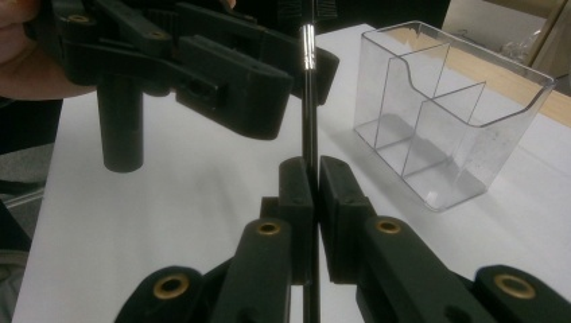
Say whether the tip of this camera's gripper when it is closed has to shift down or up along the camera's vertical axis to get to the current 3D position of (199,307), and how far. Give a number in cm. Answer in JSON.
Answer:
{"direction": "down", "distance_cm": 2.0}

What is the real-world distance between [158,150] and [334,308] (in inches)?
9.18

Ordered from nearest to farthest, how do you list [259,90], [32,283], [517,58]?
[259,90] < [32,283] < [517,58]

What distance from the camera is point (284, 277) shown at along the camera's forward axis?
53 mm

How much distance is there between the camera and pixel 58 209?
262mm

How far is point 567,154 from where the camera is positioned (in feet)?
0.873

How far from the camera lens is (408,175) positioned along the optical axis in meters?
0.244

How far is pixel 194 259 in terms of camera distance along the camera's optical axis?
218 mm

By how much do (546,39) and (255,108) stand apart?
5.783 ft

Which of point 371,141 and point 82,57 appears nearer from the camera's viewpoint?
point 82,57

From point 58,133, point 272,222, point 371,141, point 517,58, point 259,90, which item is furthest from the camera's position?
point 517,58

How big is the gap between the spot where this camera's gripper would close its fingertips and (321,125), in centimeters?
21.6

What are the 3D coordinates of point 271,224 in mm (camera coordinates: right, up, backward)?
(-3, -15, -69)

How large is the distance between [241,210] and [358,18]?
0.926m

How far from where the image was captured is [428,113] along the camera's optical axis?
19.9 centimetres

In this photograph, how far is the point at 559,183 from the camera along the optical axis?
0.243 m

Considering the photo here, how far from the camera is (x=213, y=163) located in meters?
0.290

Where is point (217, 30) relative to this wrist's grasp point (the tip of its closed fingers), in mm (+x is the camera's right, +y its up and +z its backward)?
(-43, 73, -35)

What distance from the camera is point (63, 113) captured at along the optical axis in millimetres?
371

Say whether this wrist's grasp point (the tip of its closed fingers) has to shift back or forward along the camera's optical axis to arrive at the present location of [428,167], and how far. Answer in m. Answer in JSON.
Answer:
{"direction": "forward", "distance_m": 0.104}

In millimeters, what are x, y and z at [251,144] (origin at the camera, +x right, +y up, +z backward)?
(-35, 17, -307)

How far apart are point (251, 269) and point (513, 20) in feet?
8.012

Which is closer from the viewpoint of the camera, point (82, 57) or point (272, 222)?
point (272, 222)

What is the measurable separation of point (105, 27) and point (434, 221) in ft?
0.779

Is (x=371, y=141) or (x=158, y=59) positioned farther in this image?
(x=371, y=141)

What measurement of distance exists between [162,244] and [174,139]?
0.427 ft

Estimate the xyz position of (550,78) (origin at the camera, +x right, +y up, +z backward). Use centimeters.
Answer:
(16.1, 5.0, -17.6)
